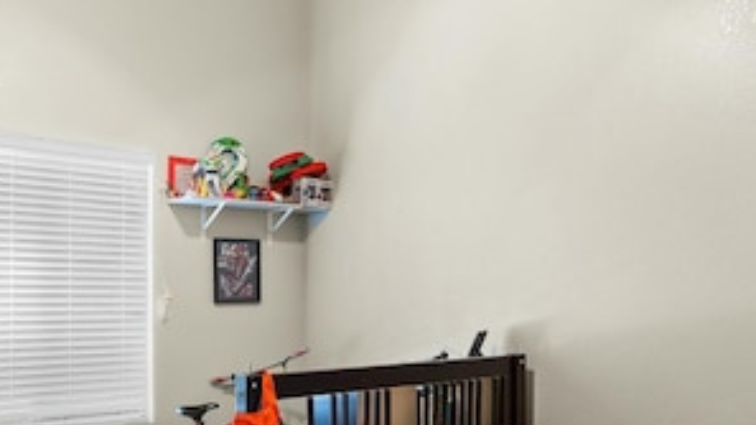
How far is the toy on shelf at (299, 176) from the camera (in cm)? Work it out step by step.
Endpoints: (267, 176), (331, 176)
Physical size: about 32.5 cm
Apparent size = 331 - 267 = 64 px
Focal length: about 820 px
Distance = focal length * physical size / apparent size = 820 * 32.5 / 64 = 416.4 cm
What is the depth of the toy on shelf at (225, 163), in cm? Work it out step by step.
Endpoints: (223, 136), (222, 197)
Physical size: about 29.7 cm
Apparent size = sqrt((223 - 222)^2 + (197 - 136)^2) = 61 px
Distance = focal length * physical size / apparent size = 820 * 29.7 / 61 = 399.2 cm
